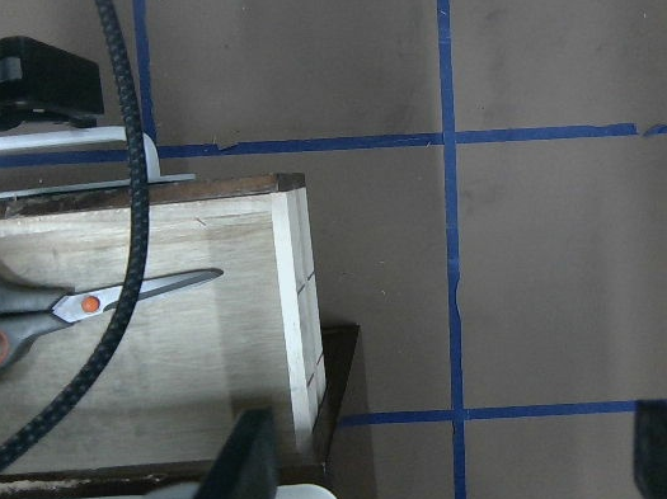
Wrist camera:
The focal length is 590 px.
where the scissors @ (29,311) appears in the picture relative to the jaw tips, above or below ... above
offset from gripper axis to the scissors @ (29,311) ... left by 9.7 inches, down by 1.2 inches
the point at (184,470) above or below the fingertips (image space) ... below
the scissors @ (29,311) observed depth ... 14.3 inches
